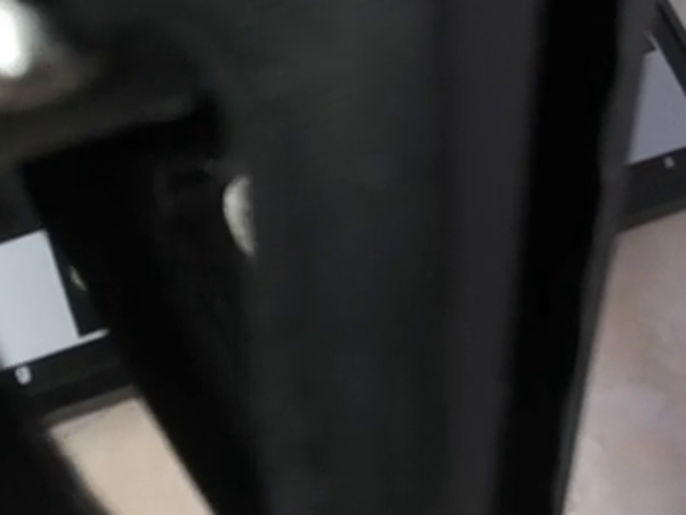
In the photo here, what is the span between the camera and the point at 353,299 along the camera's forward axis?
5.0 cm

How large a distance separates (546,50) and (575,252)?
1.6cm

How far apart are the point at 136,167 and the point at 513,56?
0.055 m

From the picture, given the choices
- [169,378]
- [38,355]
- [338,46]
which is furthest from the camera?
[38,355]

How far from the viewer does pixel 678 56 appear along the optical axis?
31.5 centimetres

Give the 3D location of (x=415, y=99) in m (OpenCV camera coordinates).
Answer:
(0.003, -0.007, 0.045)

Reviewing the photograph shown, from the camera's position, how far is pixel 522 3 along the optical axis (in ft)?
0.171

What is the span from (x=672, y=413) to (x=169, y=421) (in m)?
0.222

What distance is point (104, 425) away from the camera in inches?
10.71

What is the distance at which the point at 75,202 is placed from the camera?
100 millimetres

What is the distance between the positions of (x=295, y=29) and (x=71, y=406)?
0.231 m

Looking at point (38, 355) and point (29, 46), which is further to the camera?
point (38, 355)

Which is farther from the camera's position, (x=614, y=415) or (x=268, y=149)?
(x=614, y=415)

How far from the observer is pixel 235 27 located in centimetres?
4.5

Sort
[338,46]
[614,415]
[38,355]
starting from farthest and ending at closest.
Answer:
[614,415]
[38,355]
[338,46]

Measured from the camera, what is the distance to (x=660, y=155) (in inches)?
11.86

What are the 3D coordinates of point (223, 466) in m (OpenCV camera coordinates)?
(-0.011, 0.020, 0.099)

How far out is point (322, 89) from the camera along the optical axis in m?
0.045

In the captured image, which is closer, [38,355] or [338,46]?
[338,46]

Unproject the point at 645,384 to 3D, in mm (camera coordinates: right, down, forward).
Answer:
(87, 36, 292)

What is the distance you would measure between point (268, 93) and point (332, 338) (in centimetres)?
1.2

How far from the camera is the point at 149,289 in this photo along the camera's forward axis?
99 mm
